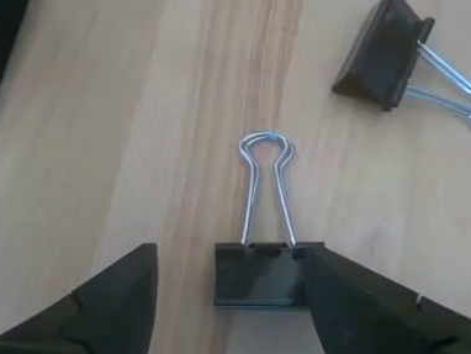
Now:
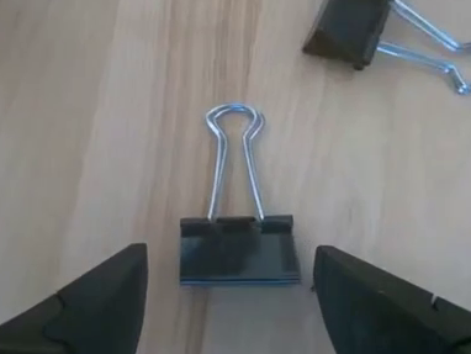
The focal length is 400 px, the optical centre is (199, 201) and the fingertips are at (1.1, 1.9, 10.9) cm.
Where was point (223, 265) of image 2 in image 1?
[255, 290]
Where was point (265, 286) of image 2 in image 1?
[291, 311]
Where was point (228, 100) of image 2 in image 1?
[260, 130]
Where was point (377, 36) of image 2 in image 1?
[405, 80]
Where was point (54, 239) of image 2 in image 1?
[84, 252]
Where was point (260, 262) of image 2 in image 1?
[291, 287]
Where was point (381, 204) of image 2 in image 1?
[404, 237]
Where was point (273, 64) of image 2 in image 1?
[303, 101]
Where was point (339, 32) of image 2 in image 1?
[368, 75]
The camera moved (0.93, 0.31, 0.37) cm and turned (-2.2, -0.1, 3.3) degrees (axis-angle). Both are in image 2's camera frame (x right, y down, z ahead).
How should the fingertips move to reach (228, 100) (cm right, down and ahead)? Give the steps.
Same point in image 1: (260, 130)
Lens distortion: small
Without the rotation = (260, 130) rotated by (2.2, 0.1, -3.3) degrees = (257, 111)
Parallax in x = 257 − 228 = 29 px
Pixels from centre = 257 − 199 = 58 px
Depth = (focal length × move right − pixels from centre × move ahead) / parallax = (400 × 0.93 − 58 × 0.37) / 29 = (372 − 21.46) / 29 = 350.54 / 29 = 12.1 cm
Right of the camera = (x − centre x) × depth / focal length = (228 − 199) × 12.1 / 400 = 0.9 cm
Down from the camera = (y − centre y) × depth / focal length = (100 − 201) × 12.1 / 400 = -3.1 cm
From the fingertips = (right, down, depth) − fingertips = (0.9, -3.1, 12.1) − (1.1, 1.9, 10.9) = (-0.2, -5.0, 1.2) cm
Between the fingers? no
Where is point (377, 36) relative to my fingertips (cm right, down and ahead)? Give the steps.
Same point in image 1: (405, 80)
Lens distortion: small
Without the rotation = (405, 80) rotated by (2.2, 0.1, -3.3) degrees = (401, 51)
Parallax in x = 401 − 377 = 24 px
Pixels from centre = 401 − 199 = 202 px
Depth = (focal length × move right − pixels from centre × move ahead) / parallax = (400 × 0.93 − 202 × 0.37) / 24 = (372 − 74.74) / 24 = 297.26 / 24 = 12.4 cm
Right of the camera = (x − centre x) × depth / focal length = (377 − 199) × 12.4 / 400 = 5.5 cm
Down from the camera = (y − centre y) × depth / focal length = (36 − 201) × 12.4 / 400 = -5.1 cm
From the fingertips = (right, down, depth) − fingertips = (5.5, -5.1, 12.4) − (1.1, 1.9, 10.9) = (4.4, -7.0, 1.5) cm
Between the fingers? no
